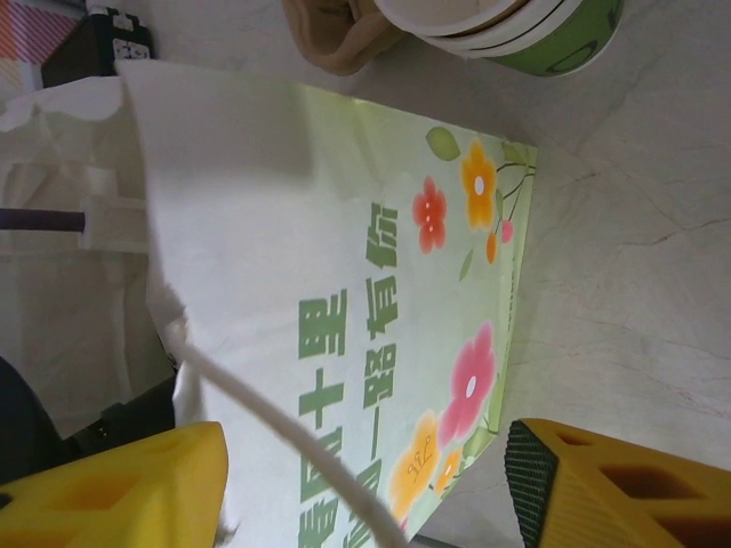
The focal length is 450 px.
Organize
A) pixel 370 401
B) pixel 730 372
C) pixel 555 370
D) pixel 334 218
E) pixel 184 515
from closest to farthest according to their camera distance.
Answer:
pixel 184 515 → pixel 334 218 → pixel 370 401 → pixel 730 372 → pixel 555 370

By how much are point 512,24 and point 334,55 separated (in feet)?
0.56

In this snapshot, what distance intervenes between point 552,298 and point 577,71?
0.464ft

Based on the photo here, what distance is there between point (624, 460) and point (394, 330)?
98 mm

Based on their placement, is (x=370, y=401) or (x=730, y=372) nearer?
(x=370, y=401)

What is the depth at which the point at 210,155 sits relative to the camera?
0.322 ft

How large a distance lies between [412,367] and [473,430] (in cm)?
11.4

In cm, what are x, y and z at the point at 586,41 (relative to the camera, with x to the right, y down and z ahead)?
(11.4, -11.8, 22.4)

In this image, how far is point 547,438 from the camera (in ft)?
0.26

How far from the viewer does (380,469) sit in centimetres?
17.1

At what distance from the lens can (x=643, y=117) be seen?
9.90 inches

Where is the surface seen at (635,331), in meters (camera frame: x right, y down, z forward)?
(0.166, 0.034, 0.268)

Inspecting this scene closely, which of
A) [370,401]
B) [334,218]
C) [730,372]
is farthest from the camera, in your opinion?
[730,372]

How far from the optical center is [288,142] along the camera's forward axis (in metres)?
0.11

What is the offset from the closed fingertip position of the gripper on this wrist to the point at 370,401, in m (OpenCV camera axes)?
(0.002, 0.009, 0.064)

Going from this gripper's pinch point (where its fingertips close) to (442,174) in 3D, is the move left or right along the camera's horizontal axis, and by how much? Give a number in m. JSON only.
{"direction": "right", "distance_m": 0.032}

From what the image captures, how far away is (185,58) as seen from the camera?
20.20 inches

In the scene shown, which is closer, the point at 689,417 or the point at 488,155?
the point at 488,155

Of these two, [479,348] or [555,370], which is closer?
[479,348]

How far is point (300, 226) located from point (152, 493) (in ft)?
0.23

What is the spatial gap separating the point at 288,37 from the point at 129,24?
245 mm

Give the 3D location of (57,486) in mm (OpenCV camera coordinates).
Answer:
(-45, 31, 66)

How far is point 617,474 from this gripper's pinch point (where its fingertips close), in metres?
0.04

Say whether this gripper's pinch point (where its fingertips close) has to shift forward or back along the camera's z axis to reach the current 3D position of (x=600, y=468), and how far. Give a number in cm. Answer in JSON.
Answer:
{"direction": "back", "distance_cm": 2.4}

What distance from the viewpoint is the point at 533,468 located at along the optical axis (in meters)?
0.08

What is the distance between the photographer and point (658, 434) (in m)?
0.27

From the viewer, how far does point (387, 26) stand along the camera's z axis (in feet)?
0.92
